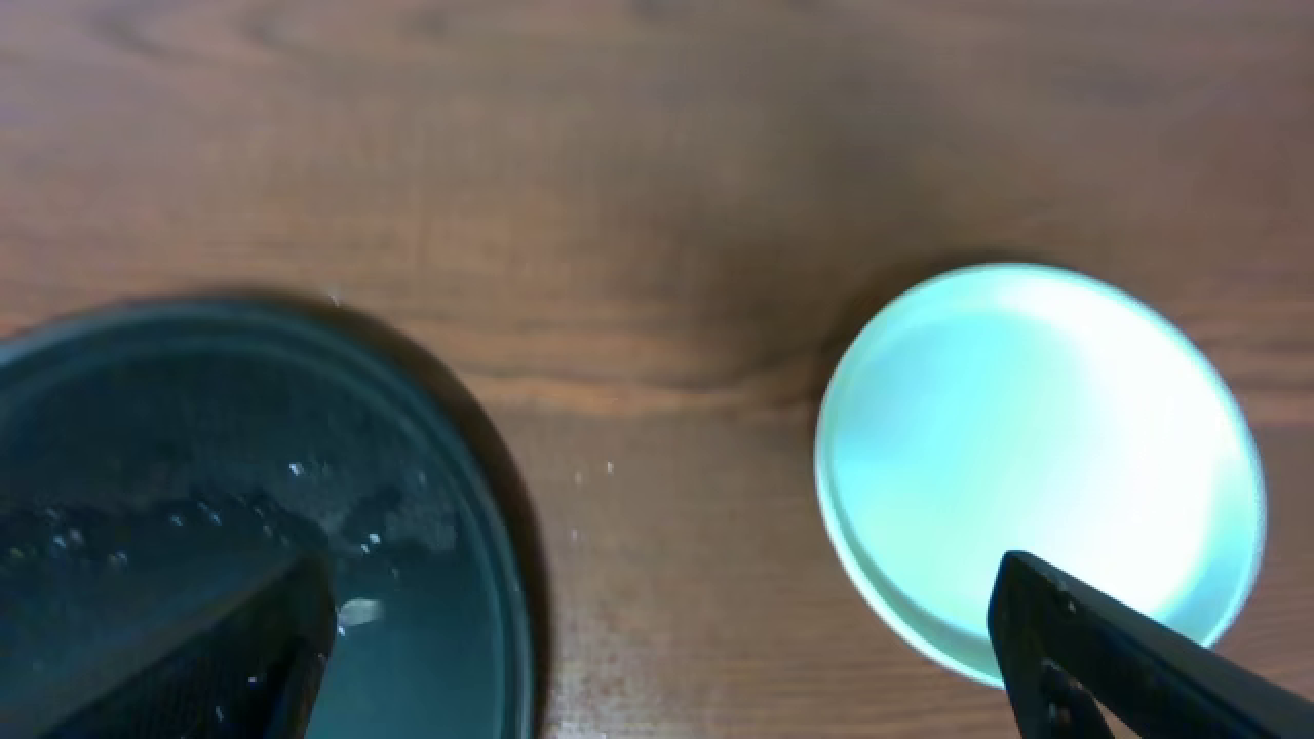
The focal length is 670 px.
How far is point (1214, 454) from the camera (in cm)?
30.3
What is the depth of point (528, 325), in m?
0.346
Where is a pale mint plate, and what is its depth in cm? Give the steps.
Location: (1033, 430)
Endpoints: (823, 506), (1246, 427)
Apparent size = √((1246 − 823)² + (506 − 427)²) = 430 px
Physical size ≈ 19.3 cm
Distance = focal length × physical size / apparent size = 670 × 19.3 / 430 = 30.1 cm
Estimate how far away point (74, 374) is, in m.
0.333
